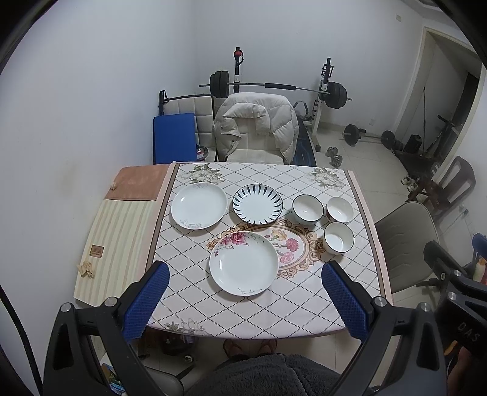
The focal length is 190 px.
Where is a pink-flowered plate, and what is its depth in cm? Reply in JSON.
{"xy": [244, 263], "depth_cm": 54.5}
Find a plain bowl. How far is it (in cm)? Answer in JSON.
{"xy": [339, 209], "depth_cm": 65.8}
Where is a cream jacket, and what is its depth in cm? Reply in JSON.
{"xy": [259, 128], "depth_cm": 117.3}
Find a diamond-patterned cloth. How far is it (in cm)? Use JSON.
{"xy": [194, 292], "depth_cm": 48.7}
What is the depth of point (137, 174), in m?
0.769
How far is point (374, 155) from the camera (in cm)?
201.5
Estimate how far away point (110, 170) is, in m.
0.715
